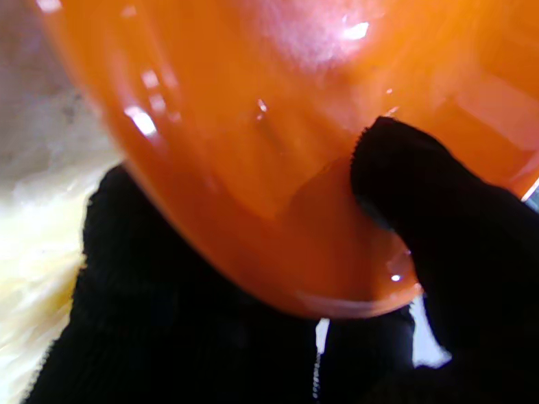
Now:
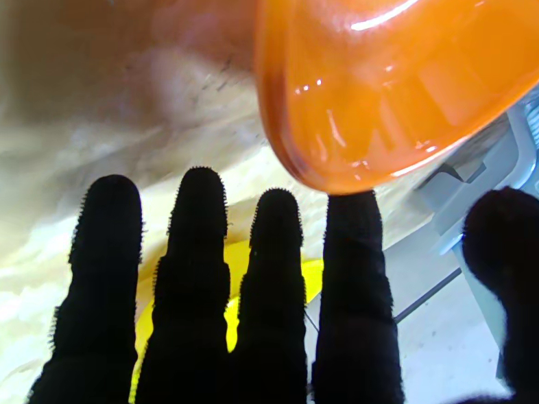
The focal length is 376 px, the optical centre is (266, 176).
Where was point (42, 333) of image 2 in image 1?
out of view
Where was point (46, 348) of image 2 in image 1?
out of view
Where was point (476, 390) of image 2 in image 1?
hidden
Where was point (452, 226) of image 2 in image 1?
hidden
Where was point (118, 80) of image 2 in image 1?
out of view
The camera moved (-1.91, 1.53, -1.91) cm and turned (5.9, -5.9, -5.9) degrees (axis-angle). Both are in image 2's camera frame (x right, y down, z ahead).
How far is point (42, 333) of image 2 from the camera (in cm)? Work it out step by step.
In image 1: out of view, so can't triangulate
Estimated depth: about 20.0 cm
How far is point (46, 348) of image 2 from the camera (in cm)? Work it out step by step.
In image 1: out of view, so can't triangulate
Estimated depth: about 21.4 cm
